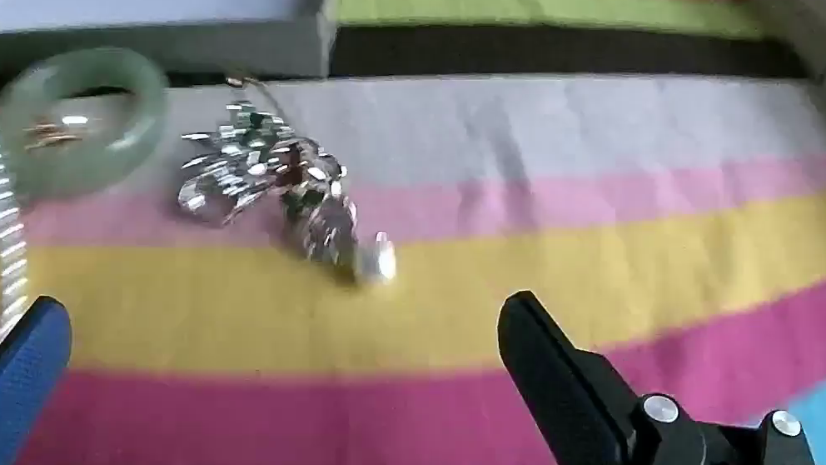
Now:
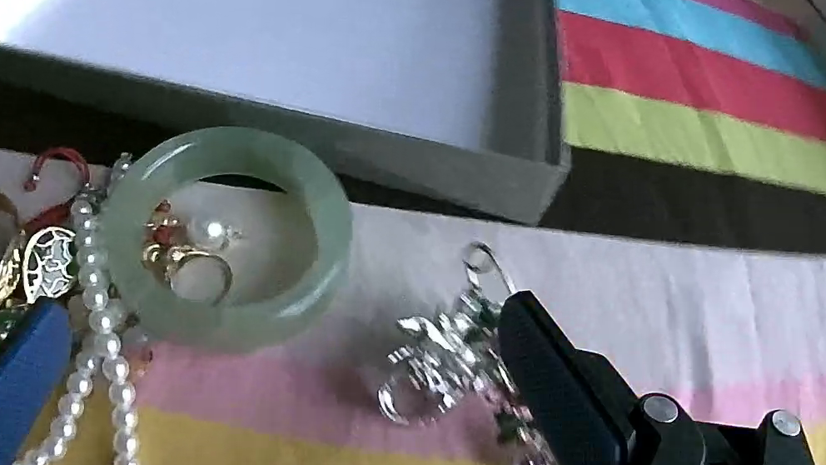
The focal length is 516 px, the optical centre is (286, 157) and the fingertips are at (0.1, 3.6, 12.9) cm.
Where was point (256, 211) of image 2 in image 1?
[107, 104]
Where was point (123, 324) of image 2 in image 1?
[12, 191]
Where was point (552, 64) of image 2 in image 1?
out of view
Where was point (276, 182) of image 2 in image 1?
[121, 84]
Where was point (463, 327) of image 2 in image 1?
[241, 132]
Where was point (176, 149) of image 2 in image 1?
[45, 72]
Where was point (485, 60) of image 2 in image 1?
out of view
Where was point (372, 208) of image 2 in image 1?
[192, 87]
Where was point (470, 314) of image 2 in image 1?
[242, 121]
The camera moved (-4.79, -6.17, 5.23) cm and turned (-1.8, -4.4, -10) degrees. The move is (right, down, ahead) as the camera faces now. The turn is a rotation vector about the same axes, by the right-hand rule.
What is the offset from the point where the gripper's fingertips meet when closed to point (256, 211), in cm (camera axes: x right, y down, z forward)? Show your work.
In image 1: (107, 104)
Lens distortion: small
Without the rotation = (107, 104) rotated by (1.8, 4.4, 10) degrees = (162, 63)
Parallax in y = 63 - 211 = -148 px
Pixels from centre = 63 - 157 = -94 px
Depth = (focal length × move down - pixels from centre × move ahead) / parallax = (516 × (-6.17) - (-94) × 5.23) / (-148) = (-3183.72 - (-491.62)) / (-148) = -2692.1 / (-148) = 18.2 cm
Right of the camera = (x - centre x) × depth / focal length = (256 - 286) × 18.2 / 516 = -1.1 cm
Down from the camera = (y - centre y) × depth / focal length = (211 - 157) × 18.2 / 516 = 1.9 cm
Offset = (right, down, depth) - fingertips = (-1.1, 1.9, 18.2) - (0.1, 3.6, 12.9) = (-1.2, -1.7, 5.3) cm
Is that point where the fingertips would close? no
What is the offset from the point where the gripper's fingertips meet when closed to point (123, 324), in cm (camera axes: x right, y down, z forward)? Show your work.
In image 1: (12, 191)
Lens distortion: too large to triangulate
Depth by eye ≈ 14.0 cm
Right of the camera ≈ -4.8 cm
Down from the camera ≈ 4.9 cm
Offset = (right, down, depth) - fingertips = (-4.8, 4.9, 14.0) - (0.1, 3.6, 12.9) = (-4.9, 1.3, 1.1) cm
Is that point where the fingertips would close? maybe
